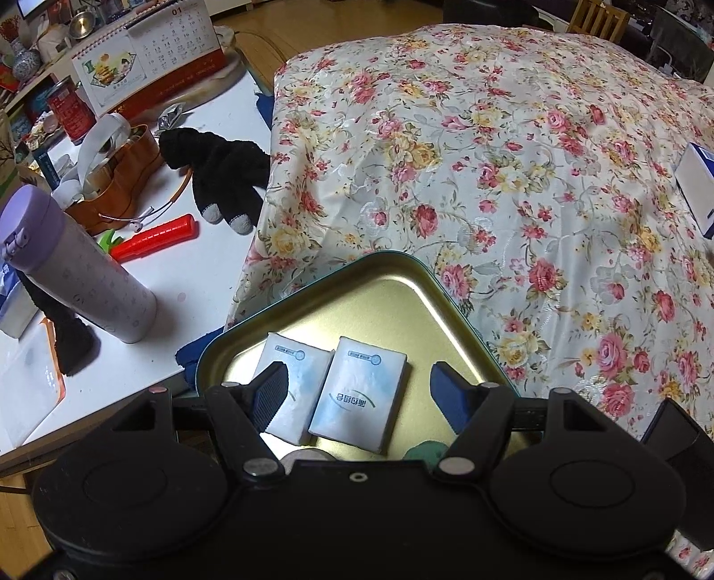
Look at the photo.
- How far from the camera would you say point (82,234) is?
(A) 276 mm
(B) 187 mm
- B
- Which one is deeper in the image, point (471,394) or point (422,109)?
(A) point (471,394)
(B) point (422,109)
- B
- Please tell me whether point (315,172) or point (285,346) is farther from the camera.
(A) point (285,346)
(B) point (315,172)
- B
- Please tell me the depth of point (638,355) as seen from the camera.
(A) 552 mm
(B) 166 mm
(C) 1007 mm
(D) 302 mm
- B
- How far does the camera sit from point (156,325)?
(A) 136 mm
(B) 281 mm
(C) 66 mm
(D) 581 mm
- B
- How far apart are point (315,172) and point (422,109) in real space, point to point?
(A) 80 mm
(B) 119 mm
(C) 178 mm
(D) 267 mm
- B
